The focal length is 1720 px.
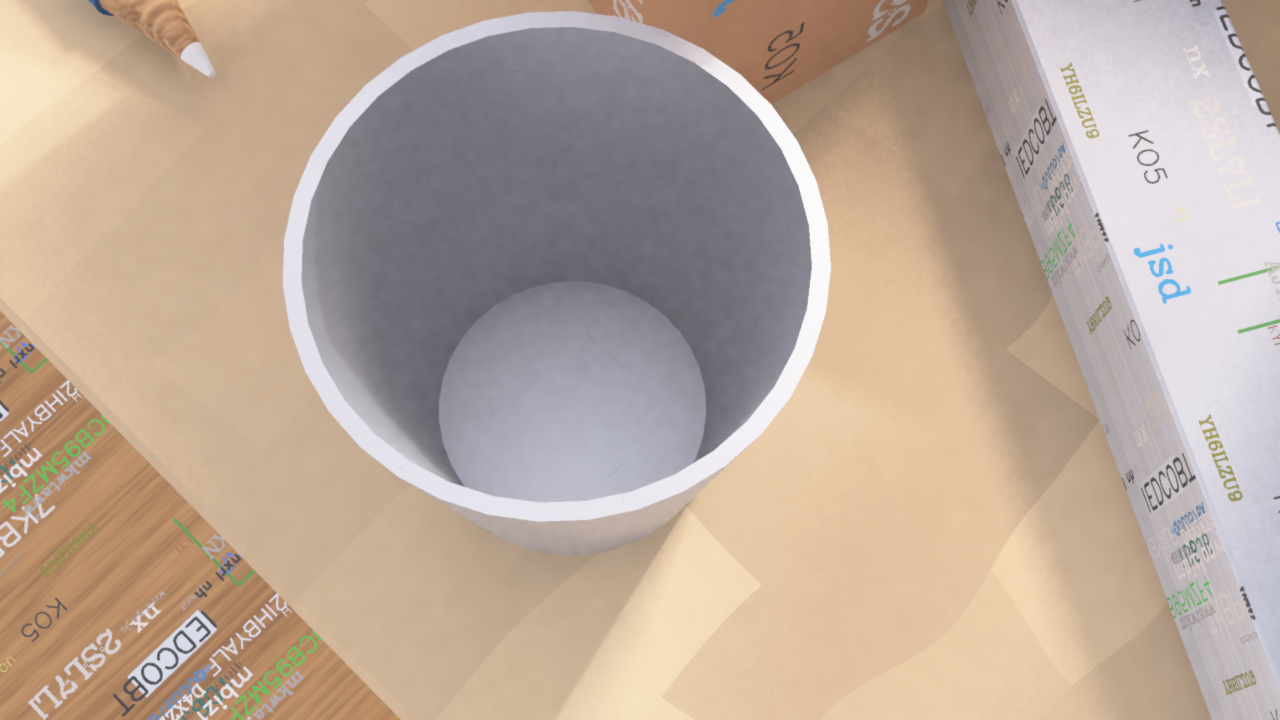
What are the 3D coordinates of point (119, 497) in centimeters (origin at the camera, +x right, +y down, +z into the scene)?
(-38.0, 10.0, 125.8)

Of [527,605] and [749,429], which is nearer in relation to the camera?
[749,429]

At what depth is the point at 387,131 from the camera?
0.973 feet

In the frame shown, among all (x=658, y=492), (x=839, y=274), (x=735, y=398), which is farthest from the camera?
(x=839, y=274)

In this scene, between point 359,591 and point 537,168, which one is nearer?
point 537,168

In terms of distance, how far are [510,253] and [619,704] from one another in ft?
0.310

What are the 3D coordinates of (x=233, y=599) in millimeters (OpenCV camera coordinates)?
(-292, 172, 1236)

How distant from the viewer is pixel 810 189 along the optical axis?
11.16 inches

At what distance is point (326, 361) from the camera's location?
277mm

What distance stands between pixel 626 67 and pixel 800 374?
66 millimetres

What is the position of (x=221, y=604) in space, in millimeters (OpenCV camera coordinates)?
(-300, 175, 1235)

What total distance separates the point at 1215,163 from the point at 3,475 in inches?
43.16

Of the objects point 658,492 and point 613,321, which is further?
point 613,321

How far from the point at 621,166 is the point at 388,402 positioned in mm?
63

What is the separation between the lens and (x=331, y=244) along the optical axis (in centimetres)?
29.3

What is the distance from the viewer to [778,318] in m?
0.300

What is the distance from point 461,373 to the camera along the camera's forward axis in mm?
364

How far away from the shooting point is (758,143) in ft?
0.959

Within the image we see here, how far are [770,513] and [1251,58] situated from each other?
15.5 cm

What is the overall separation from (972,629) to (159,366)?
0.180 meters

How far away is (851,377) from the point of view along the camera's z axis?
0.369m

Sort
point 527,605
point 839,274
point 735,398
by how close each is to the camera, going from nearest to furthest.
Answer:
point 735,398 → point 527,605 → point 839,274

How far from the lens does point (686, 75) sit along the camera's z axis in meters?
0.295
